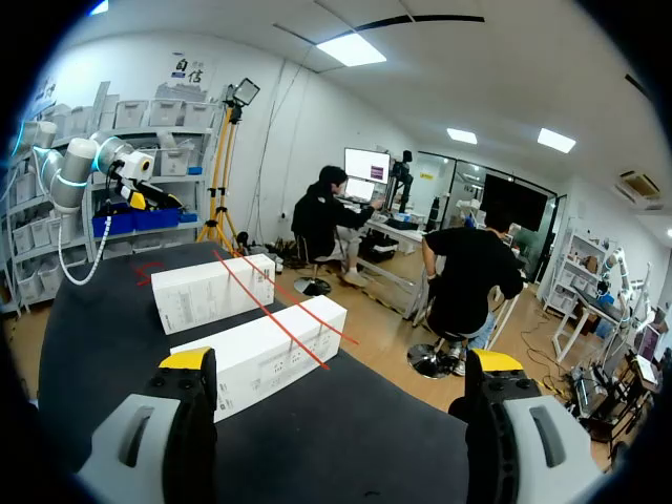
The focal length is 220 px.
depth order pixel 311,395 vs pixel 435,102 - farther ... pixel 435,102
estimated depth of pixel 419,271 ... 3.29 m
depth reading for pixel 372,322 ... 1.82 m
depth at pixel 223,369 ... 0.20 m
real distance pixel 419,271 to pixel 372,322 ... 1.78 m
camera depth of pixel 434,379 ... 1.26 m
